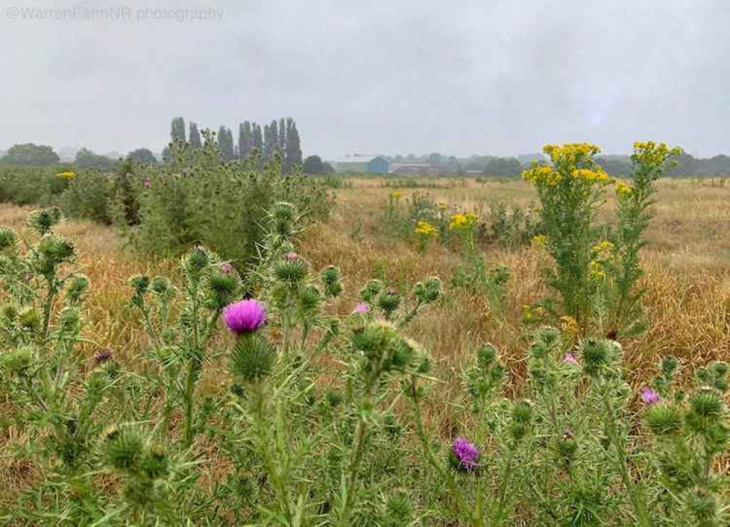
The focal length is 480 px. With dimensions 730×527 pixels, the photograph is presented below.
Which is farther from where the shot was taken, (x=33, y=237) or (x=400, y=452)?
(x=33, y=237)

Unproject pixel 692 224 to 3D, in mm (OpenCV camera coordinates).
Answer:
(7388, -882, 10805)

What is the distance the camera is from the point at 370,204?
14.4m

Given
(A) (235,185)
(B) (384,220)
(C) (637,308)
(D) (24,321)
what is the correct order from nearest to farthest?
(D) (24,321), (C) (637,308), (A) (235,185), (B) (384,220)

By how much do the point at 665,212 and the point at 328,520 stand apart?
561 inches

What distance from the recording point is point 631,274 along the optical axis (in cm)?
406

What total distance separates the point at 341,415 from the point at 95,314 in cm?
327

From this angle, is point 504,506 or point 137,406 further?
point 137,406

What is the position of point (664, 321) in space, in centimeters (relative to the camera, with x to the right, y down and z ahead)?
(256, 50, 409)

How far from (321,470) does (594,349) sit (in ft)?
3.35

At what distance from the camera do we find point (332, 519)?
1.25 m

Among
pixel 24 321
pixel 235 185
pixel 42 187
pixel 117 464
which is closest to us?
pixel 117 464

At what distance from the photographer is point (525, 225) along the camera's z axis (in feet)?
28.3

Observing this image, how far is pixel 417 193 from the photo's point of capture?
14234 millimetres

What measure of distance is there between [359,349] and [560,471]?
151cm

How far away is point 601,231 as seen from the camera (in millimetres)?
4176

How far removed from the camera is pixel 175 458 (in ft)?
3.69

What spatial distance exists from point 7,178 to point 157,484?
15694 mm

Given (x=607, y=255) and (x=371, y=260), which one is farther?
(x=371, y=260)

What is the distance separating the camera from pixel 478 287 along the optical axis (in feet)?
16.5

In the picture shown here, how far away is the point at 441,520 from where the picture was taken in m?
2.07

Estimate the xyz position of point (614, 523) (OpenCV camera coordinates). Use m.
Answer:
(0.94, 0.98, 1.79)

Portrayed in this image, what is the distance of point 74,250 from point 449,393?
7.47 feet
